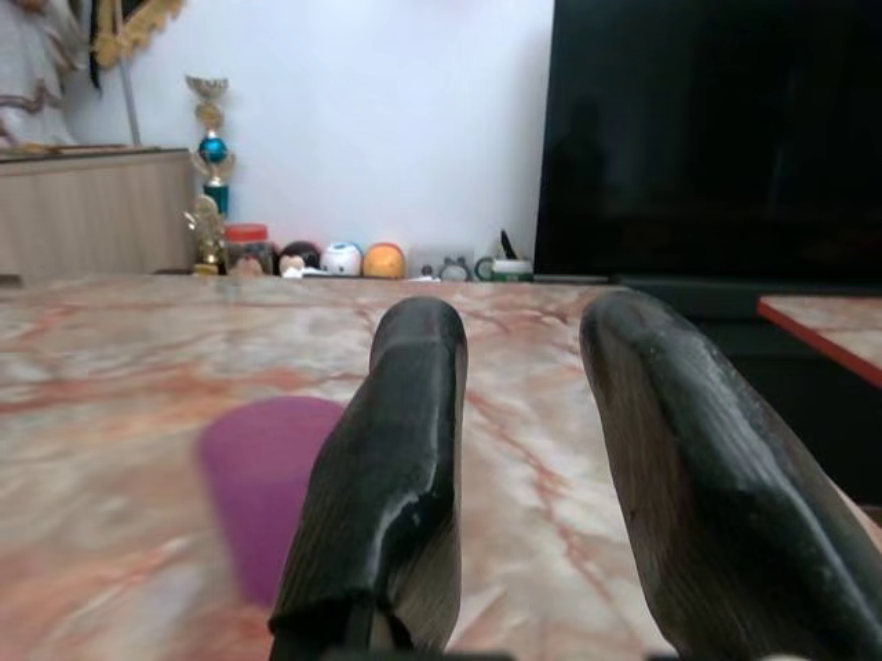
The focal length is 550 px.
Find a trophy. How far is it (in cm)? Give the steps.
Pixel: (212, 159)
Edge pixels: (207, 79), (217, 206)
Span in the image = √((217 − 207)² + (206 − 79)²) = 127 px
True span ≈ 30.2 cm
Depth = focal length × true span / span in the image = 550 × 30.2 / 127 = 130.8 cm
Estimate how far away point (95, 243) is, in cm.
103.5
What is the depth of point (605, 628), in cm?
25.8
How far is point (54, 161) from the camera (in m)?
0.927
